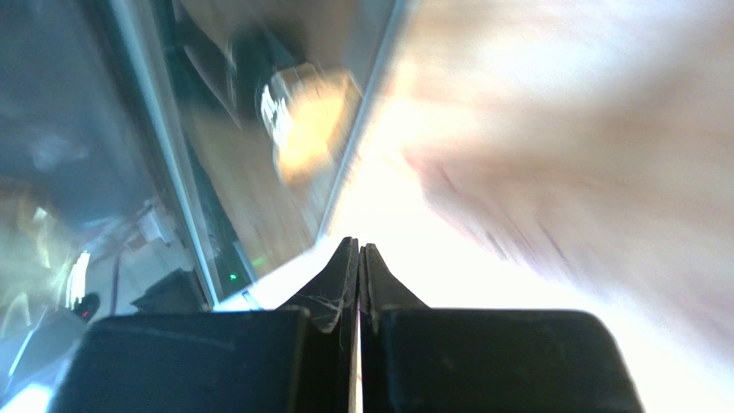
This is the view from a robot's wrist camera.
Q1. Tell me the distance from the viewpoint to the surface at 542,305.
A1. Roughly 5 inches from the viewpoint.

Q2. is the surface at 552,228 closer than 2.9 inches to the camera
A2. No

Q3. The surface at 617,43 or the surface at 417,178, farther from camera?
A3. I think the surface at 417,178.

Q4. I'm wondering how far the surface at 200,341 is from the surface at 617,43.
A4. Estimated: 4 inches.

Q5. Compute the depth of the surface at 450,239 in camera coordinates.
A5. The depth is 6 inches.

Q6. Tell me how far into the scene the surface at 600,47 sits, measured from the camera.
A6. That's 3 inches.

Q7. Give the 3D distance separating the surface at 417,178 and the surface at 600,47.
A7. It's about 3 inches.

